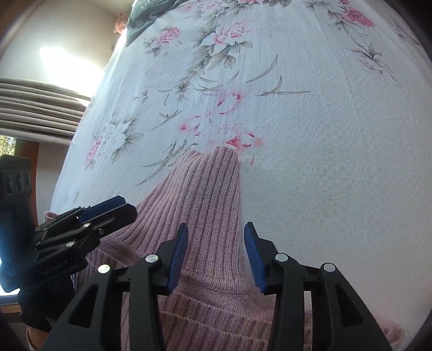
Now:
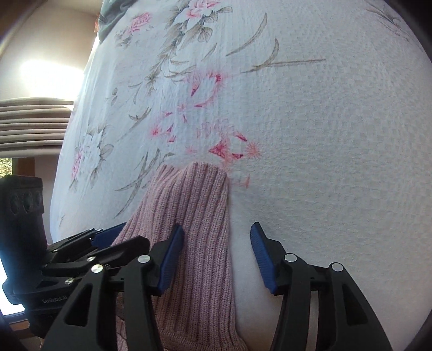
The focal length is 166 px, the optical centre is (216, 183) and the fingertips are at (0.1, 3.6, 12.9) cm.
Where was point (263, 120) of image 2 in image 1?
[266, 125]
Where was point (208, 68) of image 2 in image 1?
[231, 89]
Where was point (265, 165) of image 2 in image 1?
[266, 150]
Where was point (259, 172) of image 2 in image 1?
[261, 155]
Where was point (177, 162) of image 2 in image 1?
[200, 150]
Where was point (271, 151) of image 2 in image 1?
[270, 142]
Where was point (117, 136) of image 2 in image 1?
[148, 127]
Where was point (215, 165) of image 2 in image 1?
[231, 149]
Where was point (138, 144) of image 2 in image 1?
[167, 135]
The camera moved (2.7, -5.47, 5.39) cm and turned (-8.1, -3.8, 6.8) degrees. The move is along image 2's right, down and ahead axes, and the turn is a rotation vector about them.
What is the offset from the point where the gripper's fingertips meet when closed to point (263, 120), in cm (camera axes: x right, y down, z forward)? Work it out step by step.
Same point in image 1: (266, 125)
Lens distortion: too large to triangulate
Depth ≈ 11.5 cm
Right of the camera ≈ 3.6 cm
Down from the camera ≈ -4.7 cm
From the fingertips = (right, down, depth) - fingertips = (3.6, -4.7, 11.5) - (0.1, 3.6, 12.9) = (3.5, -8.3, -1.4) cm
Between the fingers? no
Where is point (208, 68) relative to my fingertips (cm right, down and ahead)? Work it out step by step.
Same point in image 1: (231, 89)
Lens distortion: too large to triangulate
Depth ≈ 14.8 cm
Right of the camera ≈ -0.9 cm
Down from the camera ≈ -12.4 cm
From the fingertips = (right, down, depth) - fingertips = (-0.9, -12.4, 14.8) - (0.1, 3.6, 12.9) = (-1.0, -16.0, 1.9) cm
Between the fingers? no
